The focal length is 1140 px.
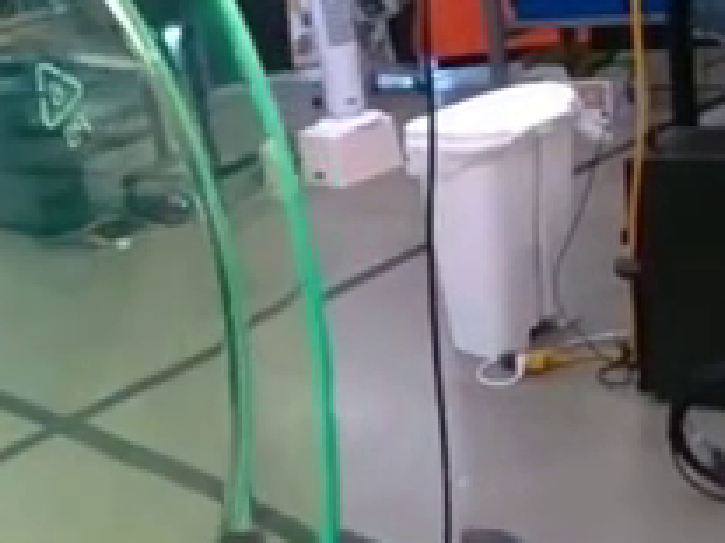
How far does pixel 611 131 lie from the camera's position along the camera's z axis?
366.1 centimetres

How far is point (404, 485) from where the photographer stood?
246.9 cm

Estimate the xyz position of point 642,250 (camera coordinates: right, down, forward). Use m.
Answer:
(0.576, -0.037, 2.433)

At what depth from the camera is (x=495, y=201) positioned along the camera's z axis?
2.820 meters

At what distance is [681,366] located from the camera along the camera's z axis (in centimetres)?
247.5

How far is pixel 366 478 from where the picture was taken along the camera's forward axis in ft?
8.303

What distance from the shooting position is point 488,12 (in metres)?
5.003

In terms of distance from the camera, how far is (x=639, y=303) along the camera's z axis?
2477 millimetres

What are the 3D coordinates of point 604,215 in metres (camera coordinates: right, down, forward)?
(0.718, -0.159, 3.524)

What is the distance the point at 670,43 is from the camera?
3.296 m

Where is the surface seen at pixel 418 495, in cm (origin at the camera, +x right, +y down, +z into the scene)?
(11.6, 48.5, 242.9)

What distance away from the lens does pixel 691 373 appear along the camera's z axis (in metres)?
2.473
